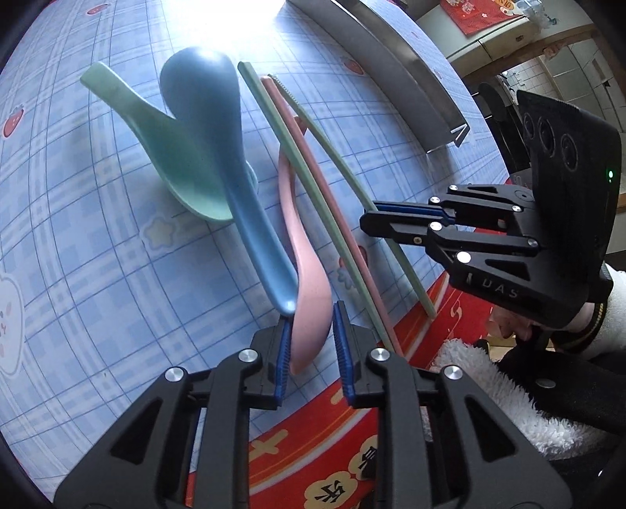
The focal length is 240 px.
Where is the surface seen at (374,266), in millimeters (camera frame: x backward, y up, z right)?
(-168, -11, 44)

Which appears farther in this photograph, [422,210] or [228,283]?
[422,210]

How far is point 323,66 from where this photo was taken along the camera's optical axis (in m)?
0.178

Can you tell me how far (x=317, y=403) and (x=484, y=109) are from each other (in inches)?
123.46

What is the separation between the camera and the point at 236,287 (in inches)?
4.71

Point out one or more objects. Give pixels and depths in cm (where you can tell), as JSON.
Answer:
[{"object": "steel tray", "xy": [391, 67], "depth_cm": 18.3}, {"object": "pink spoon", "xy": [309, 290], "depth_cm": 10.6}, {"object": "outer green chopstick", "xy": [344, 165], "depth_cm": 14.4}, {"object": "green spoon", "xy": [164, 165], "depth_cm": 9.1}, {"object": "checked cloth", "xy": [98, 255]}, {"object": "blue spoon", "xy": [219, 157], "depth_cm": 9.3}]

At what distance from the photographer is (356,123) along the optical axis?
18.3 centimetres

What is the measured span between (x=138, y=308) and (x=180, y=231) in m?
0.045

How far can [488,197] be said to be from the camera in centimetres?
14.0

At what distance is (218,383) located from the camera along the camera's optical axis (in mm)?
62

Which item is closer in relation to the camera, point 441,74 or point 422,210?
point 422,210

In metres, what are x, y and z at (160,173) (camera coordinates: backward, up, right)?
(-0.092, 0.036, -0.070)

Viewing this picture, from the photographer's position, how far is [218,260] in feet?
0.384

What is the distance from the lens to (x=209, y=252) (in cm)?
11.5

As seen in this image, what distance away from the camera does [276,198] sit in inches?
5.42

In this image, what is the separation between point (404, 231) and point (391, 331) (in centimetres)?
6.6

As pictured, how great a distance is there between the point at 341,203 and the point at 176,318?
0.123m
